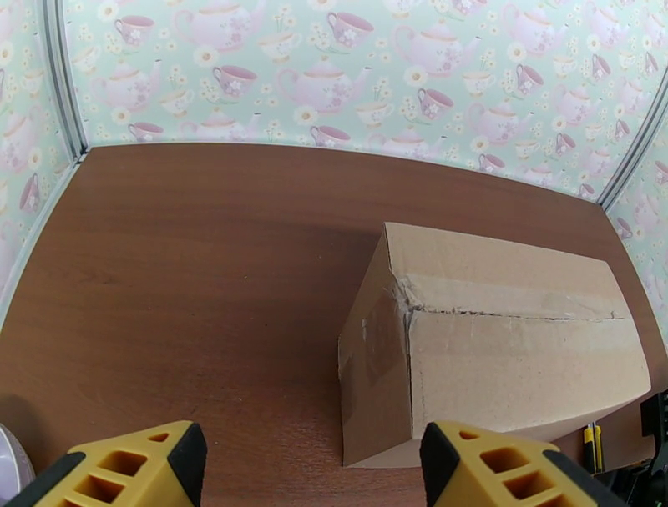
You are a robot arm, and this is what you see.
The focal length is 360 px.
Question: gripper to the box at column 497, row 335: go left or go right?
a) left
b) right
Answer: b

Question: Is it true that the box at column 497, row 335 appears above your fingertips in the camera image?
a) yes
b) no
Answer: a

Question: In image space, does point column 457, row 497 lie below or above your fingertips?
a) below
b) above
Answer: a

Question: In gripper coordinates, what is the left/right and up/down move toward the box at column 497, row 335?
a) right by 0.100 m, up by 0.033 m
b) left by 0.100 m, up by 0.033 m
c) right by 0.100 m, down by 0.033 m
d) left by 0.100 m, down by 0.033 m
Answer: c

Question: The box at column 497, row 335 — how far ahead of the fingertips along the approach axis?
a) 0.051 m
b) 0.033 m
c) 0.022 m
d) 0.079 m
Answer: d

